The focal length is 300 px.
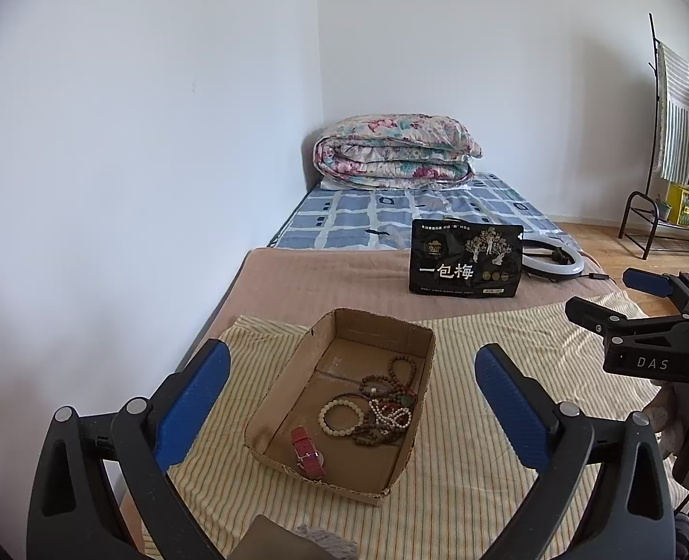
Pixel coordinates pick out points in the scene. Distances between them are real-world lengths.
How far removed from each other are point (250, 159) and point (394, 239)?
0.455 m

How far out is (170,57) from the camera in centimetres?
33.0

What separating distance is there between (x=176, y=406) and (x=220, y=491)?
31.9 centimetres

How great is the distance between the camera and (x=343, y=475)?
0.978 feet

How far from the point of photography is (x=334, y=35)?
4.159ft

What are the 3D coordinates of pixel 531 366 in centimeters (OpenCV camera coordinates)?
(30.3, 14.7, 40.8)

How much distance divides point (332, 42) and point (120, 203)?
158.7 centimetres

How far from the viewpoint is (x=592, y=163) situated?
1427mm

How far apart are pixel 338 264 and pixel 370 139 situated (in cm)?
70.5

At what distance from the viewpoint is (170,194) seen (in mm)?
422

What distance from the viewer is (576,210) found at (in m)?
1.642

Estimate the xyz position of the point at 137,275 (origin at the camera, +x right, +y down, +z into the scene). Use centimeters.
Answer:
(-30.2, -0.2, 36.4)

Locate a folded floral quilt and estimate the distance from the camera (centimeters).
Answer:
[392, 151], 119.1 centimeters

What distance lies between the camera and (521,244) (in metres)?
0.527

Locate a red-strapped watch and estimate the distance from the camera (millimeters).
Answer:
[307, 453], 273 millimeters

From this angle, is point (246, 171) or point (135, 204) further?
point (246, 171)

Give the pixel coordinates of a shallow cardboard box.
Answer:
(398, 448)

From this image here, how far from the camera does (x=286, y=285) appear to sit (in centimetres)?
64.3

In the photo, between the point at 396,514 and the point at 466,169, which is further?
the point at 466,169

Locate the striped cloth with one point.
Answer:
(470, 466)

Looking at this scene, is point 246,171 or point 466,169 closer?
point 246,171

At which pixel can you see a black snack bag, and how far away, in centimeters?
[466,263], 56.4 centimeters
